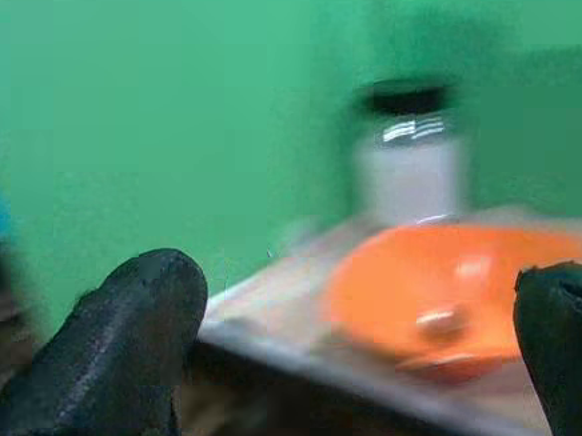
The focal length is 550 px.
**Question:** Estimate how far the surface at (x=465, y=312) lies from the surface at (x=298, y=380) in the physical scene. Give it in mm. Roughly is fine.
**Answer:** 141

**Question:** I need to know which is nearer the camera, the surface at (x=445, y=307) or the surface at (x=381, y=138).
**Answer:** surface at (x=445, y=307)

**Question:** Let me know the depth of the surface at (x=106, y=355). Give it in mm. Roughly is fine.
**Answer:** 67

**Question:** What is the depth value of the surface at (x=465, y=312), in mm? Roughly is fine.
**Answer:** 418

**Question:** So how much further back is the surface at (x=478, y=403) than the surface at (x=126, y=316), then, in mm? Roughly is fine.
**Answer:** 264

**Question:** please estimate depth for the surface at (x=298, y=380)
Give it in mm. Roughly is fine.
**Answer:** 395

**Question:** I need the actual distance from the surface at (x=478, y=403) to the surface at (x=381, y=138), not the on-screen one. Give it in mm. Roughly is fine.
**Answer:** 283

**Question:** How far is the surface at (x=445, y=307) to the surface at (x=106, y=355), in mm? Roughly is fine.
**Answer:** 395

